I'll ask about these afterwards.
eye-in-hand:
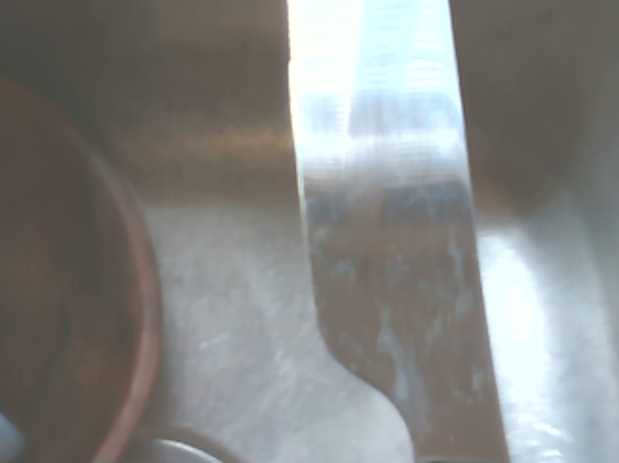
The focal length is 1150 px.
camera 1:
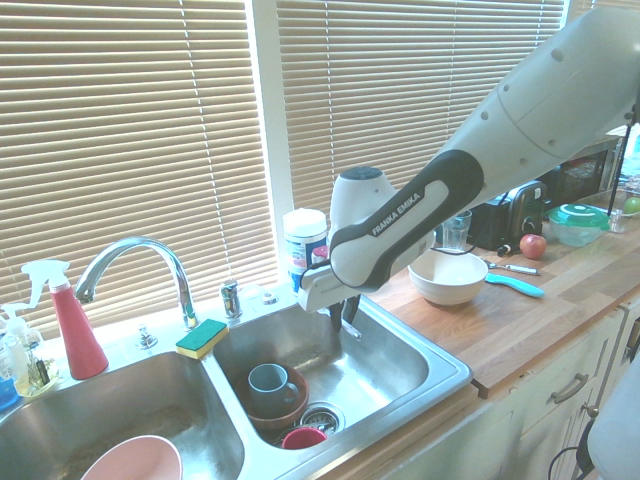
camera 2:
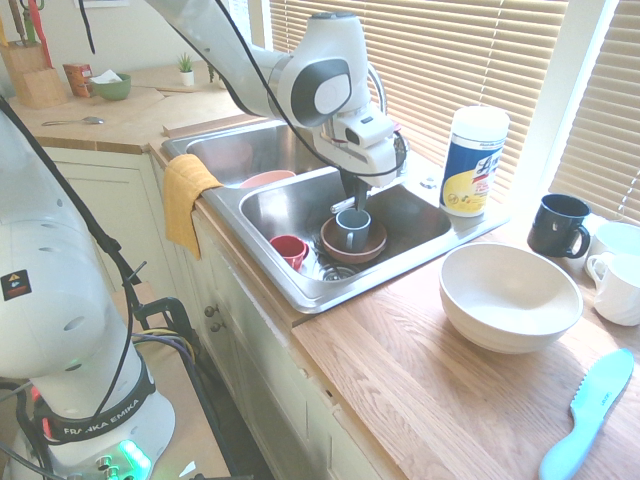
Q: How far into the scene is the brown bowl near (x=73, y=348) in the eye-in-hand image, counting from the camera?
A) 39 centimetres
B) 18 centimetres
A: A) 39 centimetres
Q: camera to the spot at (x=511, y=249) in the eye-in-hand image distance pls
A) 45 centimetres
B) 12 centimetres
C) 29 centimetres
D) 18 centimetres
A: A) 45 centimetres
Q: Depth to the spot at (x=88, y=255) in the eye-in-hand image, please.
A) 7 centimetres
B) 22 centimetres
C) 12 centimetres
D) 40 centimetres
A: D) 40 centimetres
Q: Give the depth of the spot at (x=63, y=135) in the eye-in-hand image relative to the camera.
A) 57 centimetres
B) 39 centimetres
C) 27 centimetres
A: B) 39 centimetres
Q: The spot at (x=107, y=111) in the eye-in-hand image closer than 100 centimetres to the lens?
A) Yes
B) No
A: A) Yes
